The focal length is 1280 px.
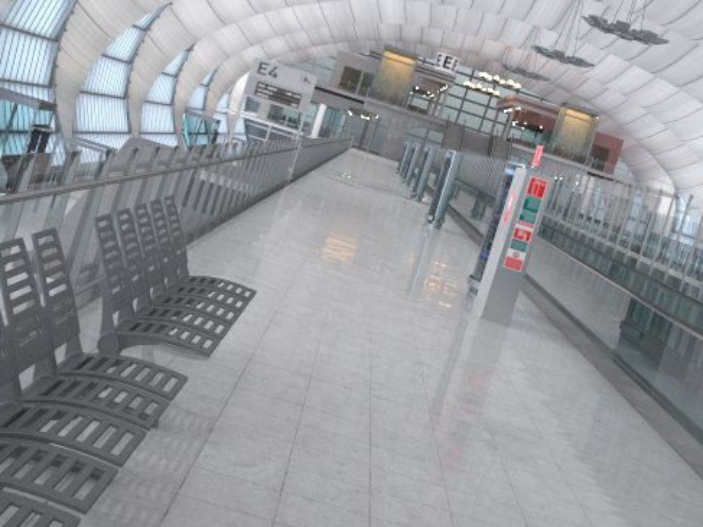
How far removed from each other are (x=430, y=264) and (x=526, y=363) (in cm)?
770

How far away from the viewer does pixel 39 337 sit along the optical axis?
4.92m

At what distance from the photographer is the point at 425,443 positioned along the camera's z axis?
7703 mm

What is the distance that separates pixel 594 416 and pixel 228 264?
424 cm

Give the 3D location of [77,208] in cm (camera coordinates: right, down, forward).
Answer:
(-169, -35, 814)

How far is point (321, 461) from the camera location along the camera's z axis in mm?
6639

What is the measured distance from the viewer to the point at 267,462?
6330 millimetres

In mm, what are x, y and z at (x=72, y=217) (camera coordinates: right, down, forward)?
(-1707, -293, 8098)

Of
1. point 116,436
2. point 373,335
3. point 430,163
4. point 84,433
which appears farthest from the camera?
point 430,163

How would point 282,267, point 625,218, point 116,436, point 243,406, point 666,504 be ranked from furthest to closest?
point 625,218 > point 282,267 > point 666,504 > point 243,406 > point 116,436

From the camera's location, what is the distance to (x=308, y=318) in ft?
36.4

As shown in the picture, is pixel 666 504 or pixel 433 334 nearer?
pixel 666 504

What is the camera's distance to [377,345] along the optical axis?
10.7 m

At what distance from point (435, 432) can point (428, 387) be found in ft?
4.74

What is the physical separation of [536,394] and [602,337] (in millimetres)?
3699

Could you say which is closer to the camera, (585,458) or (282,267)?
(585,458)

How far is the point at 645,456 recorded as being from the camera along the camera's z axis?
30.8 ft

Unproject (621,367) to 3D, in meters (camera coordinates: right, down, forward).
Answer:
(2.68, 1.04, 12.64)

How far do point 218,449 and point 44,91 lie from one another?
58783 millimetres

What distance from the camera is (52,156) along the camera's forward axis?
7067 mm

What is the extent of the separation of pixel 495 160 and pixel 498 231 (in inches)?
1244

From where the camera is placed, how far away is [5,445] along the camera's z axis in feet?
13.1
